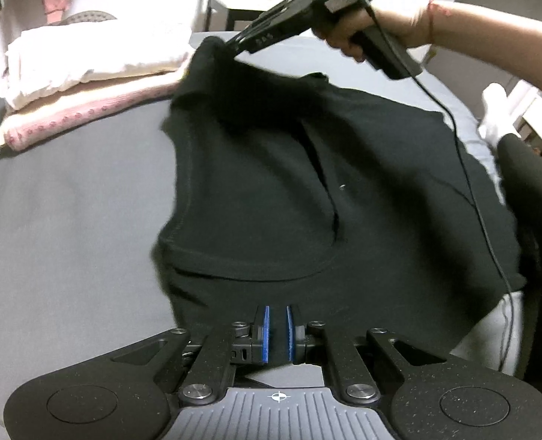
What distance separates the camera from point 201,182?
0.243 metres

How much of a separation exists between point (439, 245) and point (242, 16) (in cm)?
123.3

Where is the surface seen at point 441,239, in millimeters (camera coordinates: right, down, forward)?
(196, 18, 282)

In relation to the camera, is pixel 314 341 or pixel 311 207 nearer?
pixel 314 341

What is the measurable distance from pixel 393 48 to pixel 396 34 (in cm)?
2.8

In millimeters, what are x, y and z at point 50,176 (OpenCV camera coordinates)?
(-229, -51, 224)

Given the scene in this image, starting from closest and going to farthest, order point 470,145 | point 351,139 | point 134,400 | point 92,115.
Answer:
1. point 134,400
2. point 92,115
3. point 351,139
4. point 470,145

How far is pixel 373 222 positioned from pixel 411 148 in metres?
0.193

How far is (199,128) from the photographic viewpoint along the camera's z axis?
0.916ft

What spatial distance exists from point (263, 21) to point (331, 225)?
20.3 cm

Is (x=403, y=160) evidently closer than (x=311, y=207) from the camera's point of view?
No

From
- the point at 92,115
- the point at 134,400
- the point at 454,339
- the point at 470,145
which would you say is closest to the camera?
the point at 134,400

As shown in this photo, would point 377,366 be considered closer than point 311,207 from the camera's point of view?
Yes

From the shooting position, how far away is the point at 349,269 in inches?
8.95

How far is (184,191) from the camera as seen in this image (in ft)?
0.765

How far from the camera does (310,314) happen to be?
20.0 centimetres

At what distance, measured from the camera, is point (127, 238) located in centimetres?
21.1

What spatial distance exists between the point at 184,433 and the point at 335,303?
18.0 centimetres

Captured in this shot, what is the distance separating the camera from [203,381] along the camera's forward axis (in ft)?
0.203

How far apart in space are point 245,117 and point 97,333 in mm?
265

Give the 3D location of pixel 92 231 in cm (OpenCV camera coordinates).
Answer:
(-15.3, 0.7, 20.6)

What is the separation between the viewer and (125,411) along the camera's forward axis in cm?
4.5

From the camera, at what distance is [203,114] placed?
0.289 meters
